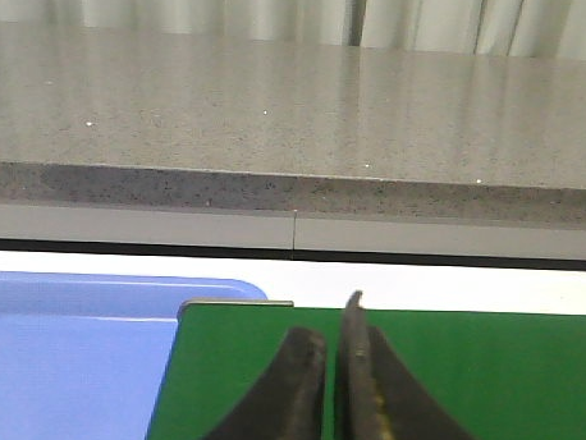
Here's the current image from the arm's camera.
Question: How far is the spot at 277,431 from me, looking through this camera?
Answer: 7.9 cm

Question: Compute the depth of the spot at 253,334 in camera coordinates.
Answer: 41.7 cm

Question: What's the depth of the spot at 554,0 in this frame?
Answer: 112.2 cm

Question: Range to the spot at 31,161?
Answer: 59.7 cm

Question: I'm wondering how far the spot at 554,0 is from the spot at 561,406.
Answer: 96.8 cm

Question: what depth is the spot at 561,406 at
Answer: 36.2 cm

